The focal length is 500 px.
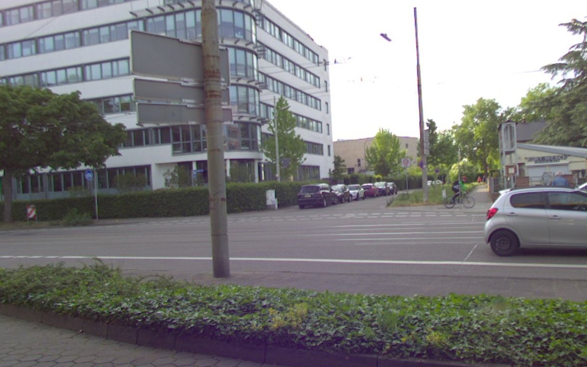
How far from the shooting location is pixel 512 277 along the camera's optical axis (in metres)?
7.79

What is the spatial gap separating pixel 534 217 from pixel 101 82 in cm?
4250

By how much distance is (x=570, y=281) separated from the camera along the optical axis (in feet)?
24.0

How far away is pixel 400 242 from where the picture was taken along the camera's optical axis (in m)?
13.8

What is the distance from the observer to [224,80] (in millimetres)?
9894

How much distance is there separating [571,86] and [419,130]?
56554 mm

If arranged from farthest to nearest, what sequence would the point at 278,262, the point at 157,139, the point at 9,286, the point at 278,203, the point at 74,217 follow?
the point at 157,139, the point at 278,203, the point at 74,217, the point at 278,262, the point at 9,286

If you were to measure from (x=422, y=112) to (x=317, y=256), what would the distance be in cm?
2063

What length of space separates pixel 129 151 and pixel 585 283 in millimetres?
41666

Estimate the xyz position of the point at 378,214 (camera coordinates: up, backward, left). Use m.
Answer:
(-1.62, -26.51, -4.58)

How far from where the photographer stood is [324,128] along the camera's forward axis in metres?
71.8

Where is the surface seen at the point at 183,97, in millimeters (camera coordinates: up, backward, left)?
(1546, -9265, 2026)

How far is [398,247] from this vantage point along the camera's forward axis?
12703 millimetres

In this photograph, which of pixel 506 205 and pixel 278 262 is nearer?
pixel 506 205

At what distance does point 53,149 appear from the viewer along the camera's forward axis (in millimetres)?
32027

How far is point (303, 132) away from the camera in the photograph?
6314 cm

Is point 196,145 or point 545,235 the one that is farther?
point 196,145

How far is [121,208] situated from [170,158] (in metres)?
9.07

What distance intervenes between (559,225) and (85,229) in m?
25.6

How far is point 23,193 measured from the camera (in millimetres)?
53684

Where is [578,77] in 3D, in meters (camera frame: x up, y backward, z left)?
(14.70, -68.79, -40.71)

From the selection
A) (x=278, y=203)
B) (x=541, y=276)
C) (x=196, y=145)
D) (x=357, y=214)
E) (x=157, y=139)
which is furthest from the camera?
(x=196, y=145)

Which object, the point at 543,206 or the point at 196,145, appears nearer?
the point at 543,206
